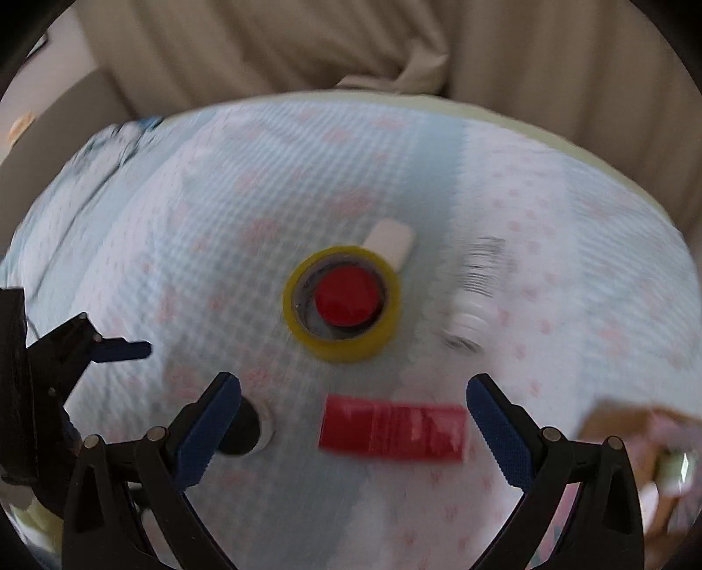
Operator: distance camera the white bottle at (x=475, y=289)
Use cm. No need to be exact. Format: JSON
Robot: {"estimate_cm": 20}
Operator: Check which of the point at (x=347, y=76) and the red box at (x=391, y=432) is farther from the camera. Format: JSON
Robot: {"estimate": "point at (x=347, y=76)"}
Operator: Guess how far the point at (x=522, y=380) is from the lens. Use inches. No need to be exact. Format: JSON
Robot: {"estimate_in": 8}
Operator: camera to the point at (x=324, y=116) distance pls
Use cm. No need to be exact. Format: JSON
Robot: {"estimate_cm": 41}
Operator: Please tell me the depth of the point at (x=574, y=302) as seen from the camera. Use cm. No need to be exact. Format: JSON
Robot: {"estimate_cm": 21}
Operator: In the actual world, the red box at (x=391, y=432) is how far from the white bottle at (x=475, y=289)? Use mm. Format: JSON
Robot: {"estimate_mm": 126}
